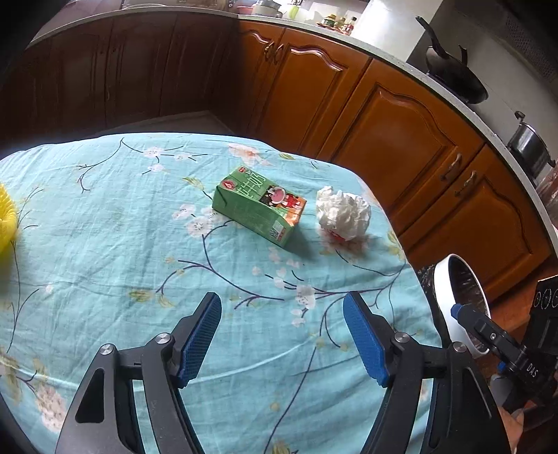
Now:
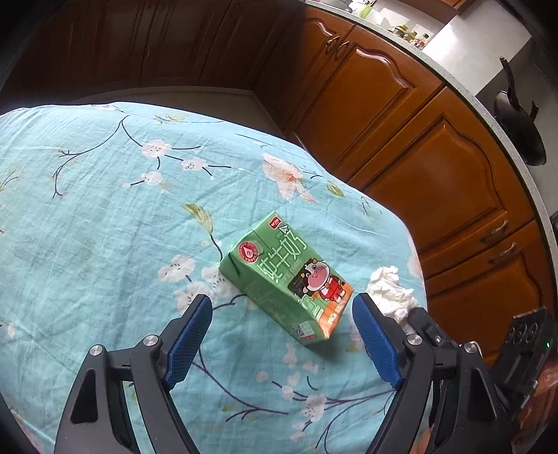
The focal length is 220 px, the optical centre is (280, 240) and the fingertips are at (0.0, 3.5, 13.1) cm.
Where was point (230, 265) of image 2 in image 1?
[218, 197]
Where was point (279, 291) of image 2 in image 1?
[253, 202]
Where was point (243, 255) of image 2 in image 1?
[225, 186]
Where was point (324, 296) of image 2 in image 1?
[285, 206]
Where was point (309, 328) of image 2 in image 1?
[279, 225]
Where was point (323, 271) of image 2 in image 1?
[280, 192]
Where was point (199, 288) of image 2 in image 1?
[201, 219]
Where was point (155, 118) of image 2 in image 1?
[144, 136]
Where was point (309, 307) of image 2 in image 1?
[275, 211]
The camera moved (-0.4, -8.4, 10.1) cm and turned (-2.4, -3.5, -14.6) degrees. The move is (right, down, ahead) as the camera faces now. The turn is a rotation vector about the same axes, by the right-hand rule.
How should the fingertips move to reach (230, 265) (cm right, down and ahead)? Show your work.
In image 1: (218, 197)
Lens distortion: small
With the camera's turn undone = (218, 197) rotated by (2.4, 3.5, 14.6) degrees = (245, 176)
Parallax in y = 176 - 265 = -89 px
Pixels from centre = 176 - 240 = -64 px
Depth = (focal length · move down - pixels from centre · move ahead) / parallax = (220 · (-8.4) - (-64) · 10.1) / (-89) = (-1848 - (-646.4)) / (-89) = -1201.6 / (-89) = 13.5 cm
Right of the camera = (x - centre x) · depth / focal length = (230 - 280) · 13.5 / 220 = -3.1 cm
Down from the camera = (y - centre y) · depth / focal length = (265 - 240) · 13.5 / 220 = 1.5 cm
From the fingertips = (right, down, depth) - fingertips = (-3.1, 1.5, 13.5) - (0.0, 3.5, 13.1) = (-3.1, -2.0, 0.4) cm
Is that point where the fingertips would close? maybe
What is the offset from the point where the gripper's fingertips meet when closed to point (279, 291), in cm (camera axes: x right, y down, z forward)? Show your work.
In image 1: (253, 202)
Lens distortion: small
With the camera's turn undone = (253, 202) rotated by (2.4, 3.5, 14.6) degrees = (278, 189)
Parallax in y = 189 - 291 = -102 px
Pixels from centre = 189 - 240 = -51 px
Depth = (focal length · move down - pixels from centre · move ahead) / parallax = (220 · (-8.4) - (-51) · 10.1) / (-102) = (-1848 - (-515.1)) / (-102) = -1332.9 / (-102) = 13.1 cm
Right of the camera = (x - centre x) · depth / focal length = (279 - 280) · 13.1 / 220 = -0.1 cm
Down from the camera = (y - centre y) · depth / focal length = (291 - 240) · 13.1 / 220 = 3.0 cm
From the fingertips = (right, down, depth) - fingertips = (-0.1, 3.0, 13.1) - (0.0, 3.5, 13.1) = (-0.1, -0.5, 0.0) cm
Is that point where the fingertips would close? yes
